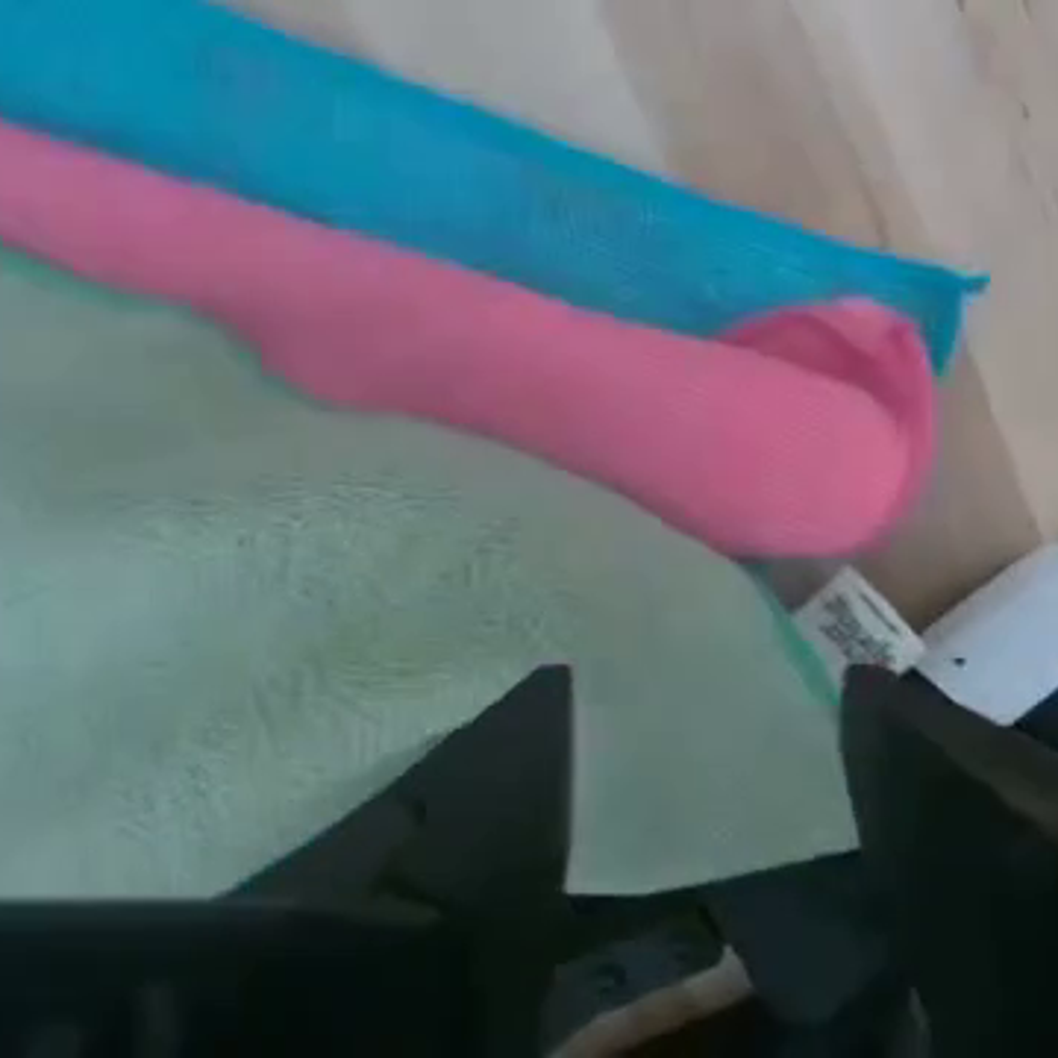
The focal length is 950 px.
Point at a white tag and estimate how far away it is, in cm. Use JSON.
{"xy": [853, 627], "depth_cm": 20.1}
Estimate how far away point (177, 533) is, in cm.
15.3
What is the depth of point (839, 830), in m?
0.191
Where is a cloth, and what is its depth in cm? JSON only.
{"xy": [762, 436], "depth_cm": 18.7}
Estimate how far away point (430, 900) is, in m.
0.057
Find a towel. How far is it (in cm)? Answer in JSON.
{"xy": [166, 83], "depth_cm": 18.5}
